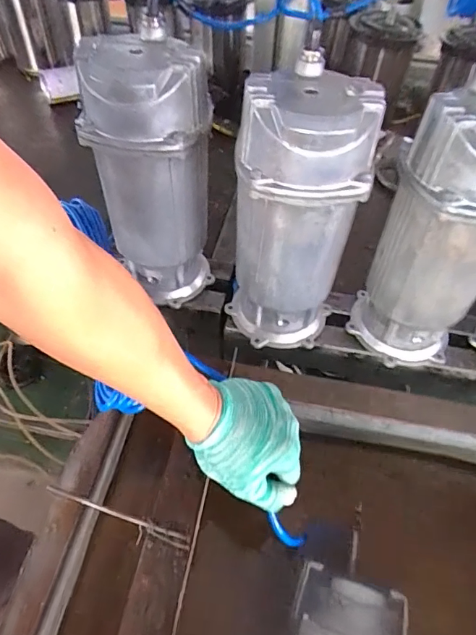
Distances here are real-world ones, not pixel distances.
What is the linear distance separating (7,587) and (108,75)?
2.009ft

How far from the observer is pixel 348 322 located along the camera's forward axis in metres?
0.591

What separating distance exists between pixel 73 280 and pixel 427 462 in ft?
1.725

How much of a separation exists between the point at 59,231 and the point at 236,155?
9.21 inches

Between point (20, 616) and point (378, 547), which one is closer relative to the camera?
point (20, 616)

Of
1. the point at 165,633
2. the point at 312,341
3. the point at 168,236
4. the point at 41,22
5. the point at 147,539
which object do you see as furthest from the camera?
the point at 41,22

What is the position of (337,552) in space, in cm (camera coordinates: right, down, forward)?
(12.4, 29.2, 54.6)

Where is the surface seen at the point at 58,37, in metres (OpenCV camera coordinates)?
(-0.412, -0.643, 1.007)

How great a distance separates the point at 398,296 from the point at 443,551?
351 mm

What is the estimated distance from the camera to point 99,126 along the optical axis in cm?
43.5

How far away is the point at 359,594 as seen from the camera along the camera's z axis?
0.477 metres

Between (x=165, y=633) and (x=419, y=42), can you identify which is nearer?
(x=165, y=633)

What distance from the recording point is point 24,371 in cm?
142.0

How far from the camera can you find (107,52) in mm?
423

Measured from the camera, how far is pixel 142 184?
0.464m

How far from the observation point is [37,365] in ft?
4.716

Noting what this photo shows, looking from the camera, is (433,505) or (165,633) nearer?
(165,633)

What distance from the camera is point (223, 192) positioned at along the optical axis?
0.782m

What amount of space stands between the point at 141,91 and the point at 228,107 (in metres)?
0.595

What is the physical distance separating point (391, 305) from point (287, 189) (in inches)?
8.03

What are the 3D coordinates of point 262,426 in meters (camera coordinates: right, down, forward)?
(0.023, 0.102, 0.412)

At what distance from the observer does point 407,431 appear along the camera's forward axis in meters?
0.528

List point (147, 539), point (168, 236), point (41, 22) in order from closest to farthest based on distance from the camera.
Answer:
point (147, 539), point (168, 236), point (41, 22)
